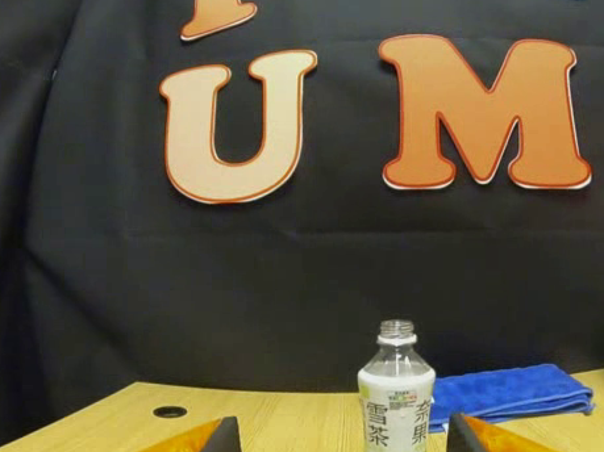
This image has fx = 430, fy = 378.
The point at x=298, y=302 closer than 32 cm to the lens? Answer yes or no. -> No
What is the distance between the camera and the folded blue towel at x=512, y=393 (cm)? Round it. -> It's roughly 52 cm from the lens.
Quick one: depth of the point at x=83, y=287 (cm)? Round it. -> Roughly 80 cm from the viewpoint.
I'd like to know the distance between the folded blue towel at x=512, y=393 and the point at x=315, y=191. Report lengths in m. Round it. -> They're about 0.48 m apart.
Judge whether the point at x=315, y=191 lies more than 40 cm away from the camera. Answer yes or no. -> Yes
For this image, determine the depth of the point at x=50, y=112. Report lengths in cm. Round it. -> The camera is 87 cm from the point at x=50, y=112.
